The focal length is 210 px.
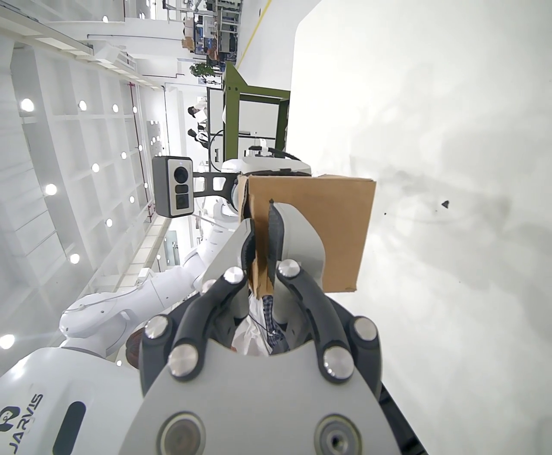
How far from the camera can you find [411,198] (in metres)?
0.238

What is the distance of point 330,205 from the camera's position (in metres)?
0.133

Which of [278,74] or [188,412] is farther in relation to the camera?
[278,74]

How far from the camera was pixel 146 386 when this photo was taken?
52mm

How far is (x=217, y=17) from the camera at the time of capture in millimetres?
3928

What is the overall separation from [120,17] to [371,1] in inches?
282.37

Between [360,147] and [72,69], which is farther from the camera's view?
[72,69]

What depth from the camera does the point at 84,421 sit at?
0.239 m

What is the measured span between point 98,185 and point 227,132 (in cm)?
528.3

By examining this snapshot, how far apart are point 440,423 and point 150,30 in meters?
6.069

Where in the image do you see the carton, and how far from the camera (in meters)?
[340, 233], 0.140 meters

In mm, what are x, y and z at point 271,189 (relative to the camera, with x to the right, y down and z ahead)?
(0, -18, 126)

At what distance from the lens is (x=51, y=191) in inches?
134.53

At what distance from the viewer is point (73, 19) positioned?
127.36 inches

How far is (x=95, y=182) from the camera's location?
4.407m

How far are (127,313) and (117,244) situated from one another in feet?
19.066

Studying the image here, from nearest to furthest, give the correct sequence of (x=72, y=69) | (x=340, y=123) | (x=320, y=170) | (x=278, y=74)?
(x=340, y=123) < (x=320, y=170) < (x=278, y=74) < (x=72, y=69)

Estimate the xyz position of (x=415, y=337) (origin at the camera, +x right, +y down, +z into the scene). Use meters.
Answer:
(0.177, 0.146, 0.238)
